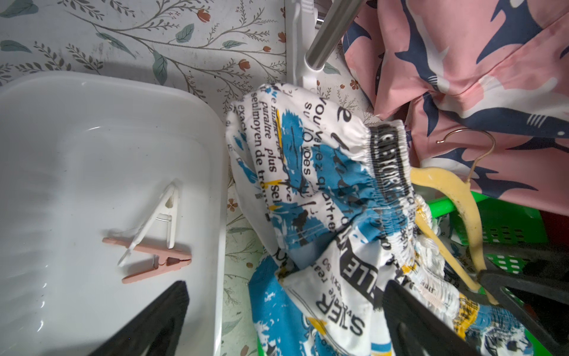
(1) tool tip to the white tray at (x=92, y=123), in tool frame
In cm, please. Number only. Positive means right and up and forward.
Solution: [-18.6, 4.4, 13.2]
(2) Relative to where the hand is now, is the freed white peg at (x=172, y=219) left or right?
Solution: left
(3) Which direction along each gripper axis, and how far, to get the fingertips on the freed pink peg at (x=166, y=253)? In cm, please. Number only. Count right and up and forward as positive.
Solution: [-11.5, -6.1, 7.9]
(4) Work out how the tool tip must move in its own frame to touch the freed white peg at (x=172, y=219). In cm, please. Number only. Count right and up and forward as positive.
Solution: [-11.2, -3.7, 9.9]
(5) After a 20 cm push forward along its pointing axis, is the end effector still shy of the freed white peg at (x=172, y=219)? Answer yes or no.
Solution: no
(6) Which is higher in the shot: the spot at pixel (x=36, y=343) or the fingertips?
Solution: the fingertips
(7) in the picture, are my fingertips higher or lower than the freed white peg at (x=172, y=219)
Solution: lower
